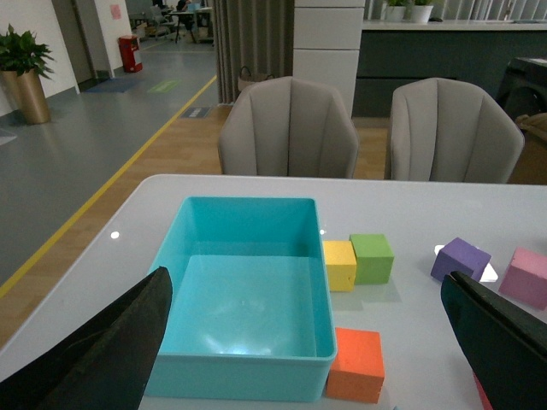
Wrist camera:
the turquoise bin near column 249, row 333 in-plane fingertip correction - left 2in, then down 13in
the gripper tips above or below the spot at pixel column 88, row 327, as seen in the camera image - above
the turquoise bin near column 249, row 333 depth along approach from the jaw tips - 10in
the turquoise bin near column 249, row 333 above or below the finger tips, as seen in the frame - below
